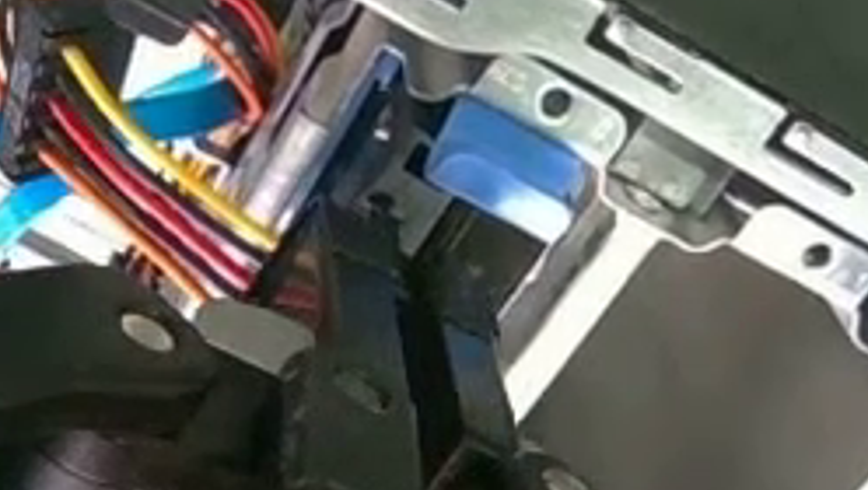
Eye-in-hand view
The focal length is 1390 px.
The blue carrier measures 0.011 meters across.
At its longest, the blue carrier measures roughly 0.018 meters.
